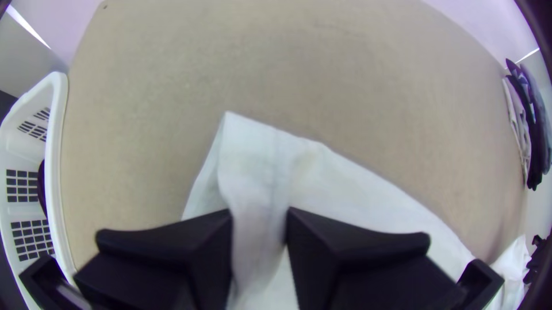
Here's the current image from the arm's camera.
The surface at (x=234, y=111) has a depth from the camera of 13 centimeters.
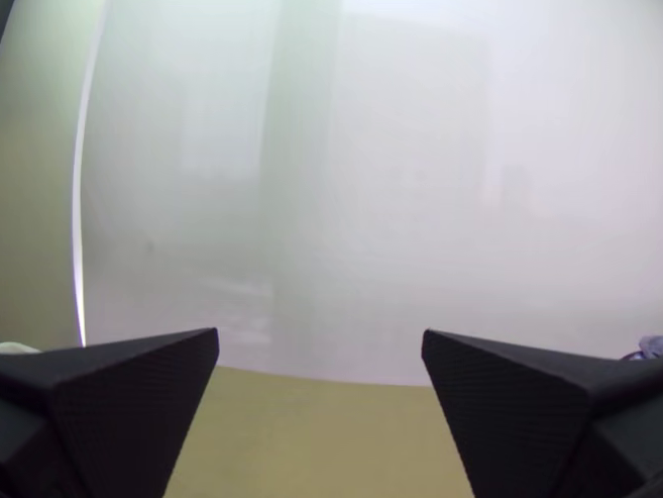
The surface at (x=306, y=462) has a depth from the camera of 38 centimeters.
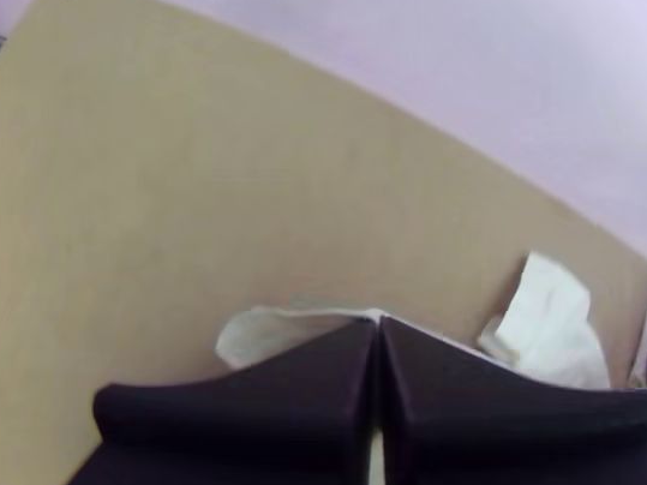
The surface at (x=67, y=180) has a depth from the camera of 24 centimeters.
